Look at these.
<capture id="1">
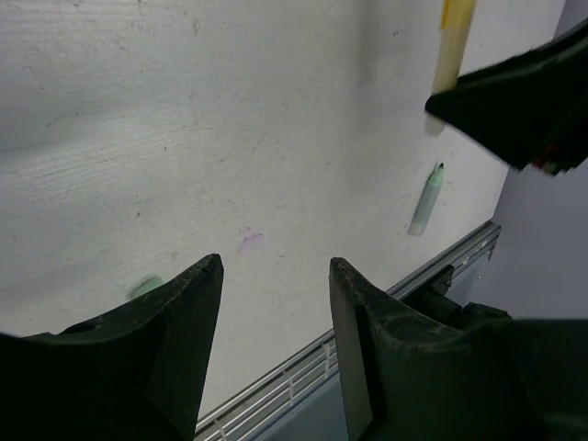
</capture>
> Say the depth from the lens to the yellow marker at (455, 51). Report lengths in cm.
24.4 cm
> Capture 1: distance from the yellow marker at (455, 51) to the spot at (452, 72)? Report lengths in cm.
1.5 cm
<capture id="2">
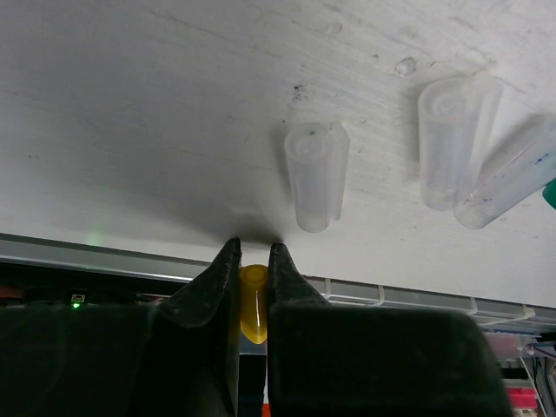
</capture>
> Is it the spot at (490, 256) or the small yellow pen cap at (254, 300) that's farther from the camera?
The spot at (490, 256)
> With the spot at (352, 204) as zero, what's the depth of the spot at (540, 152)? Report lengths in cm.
-3.3 cm
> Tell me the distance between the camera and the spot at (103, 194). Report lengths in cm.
11.0 cm
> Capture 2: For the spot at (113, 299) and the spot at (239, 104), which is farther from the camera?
The spot at (113, 299)
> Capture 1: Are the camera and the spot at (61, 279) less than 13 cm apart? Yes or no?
No
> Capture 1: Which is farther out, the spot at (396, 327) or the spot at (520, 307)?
The spot at (520, 307)
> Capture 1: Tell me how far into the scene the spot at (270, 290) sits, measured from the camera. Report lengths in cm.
35.5 cm
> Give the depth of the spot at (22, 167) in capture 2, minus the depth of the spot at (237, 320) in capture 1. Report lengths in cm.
-24.4 cm
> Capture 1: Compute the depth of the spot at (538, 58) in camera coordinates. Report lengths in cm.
23.8 cm
